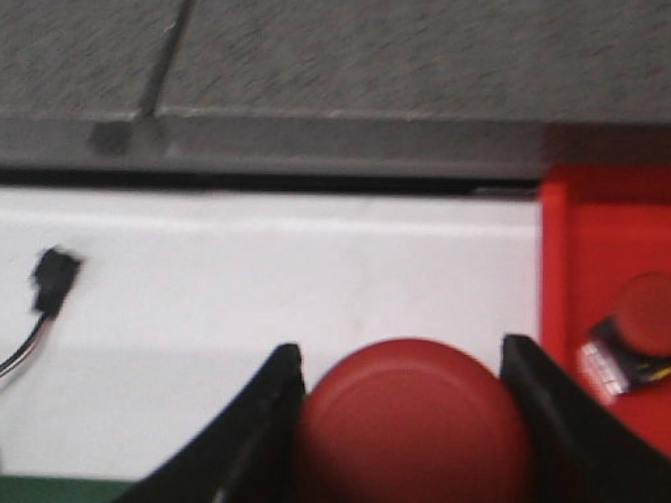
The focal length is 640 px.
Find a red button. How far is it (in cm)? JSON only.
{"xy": [414, 455], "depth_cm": 8.9}
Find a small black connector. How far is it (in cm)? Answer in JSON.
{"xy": [55, 271], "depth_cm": 39.4}
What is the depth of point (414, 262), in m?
0.392
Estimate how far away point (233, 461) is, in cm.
7.8
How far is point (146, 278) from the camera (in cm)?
40.2
